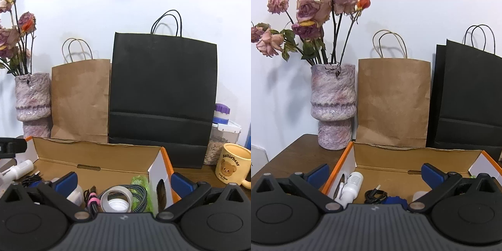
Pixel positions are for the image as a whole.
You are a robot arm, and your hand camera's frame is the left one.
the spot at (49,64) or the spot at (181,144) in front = the spot at (181,144)
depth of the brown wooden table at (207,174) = 30.7 cm
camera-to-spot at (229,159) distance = 25.8 cm
